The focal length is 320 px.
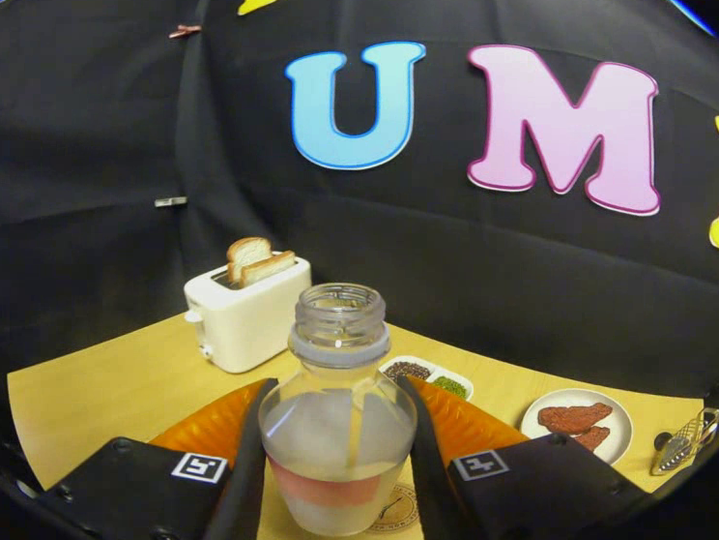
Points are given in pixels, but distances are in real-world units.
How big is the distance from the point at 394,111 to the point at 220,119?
57.4cm

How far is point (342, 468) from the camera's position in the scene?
8.7 centimetres

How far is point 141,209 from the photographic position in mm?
883

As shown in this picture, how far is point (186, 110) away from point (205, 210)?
42.8 cm

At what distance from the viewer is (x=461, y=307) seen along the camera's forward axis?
58.9cm

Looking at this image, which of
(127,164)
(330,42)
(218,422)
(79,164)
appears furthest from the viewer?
(127,164)

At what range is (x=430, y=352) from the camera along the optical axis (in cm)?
56.1

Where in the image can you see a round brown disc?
(396, 510)

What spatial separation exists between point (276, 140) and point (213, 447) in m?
0.759

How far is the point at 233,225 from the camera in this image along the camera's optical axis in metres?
0.909

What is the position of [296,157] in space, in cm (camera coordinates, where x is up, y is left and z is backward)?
(29.6, 14.4, -67.4)

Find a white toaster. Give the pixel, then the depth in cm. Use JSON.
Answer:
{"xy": [244, 315], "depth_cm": 44.6}

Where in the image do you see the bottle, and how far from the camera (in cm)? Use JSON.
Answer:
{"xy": [336, 435], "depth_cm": 9.1}

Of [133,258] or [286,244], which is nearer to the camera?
[286,244]

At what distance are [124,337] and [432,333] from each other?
662mm

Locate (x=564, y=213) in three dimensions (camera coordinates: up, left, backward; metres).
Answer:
(0.100, -0.339, -0.435)

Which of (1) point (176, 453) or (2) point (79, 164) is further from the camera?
(2) point (79, 164)

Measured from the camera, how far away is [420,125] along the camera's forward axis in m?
0.506

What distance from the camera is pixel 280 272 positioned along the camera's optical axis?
498 millimetres

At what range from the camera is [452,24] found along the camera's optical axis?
38.9 cm

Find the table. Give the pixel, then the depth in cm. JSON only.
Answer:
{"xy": [102, 397], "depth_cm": 34.7}

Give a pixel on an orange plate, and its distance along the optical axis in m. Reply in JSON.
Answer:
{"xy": [218, 426], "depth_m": 0.095}
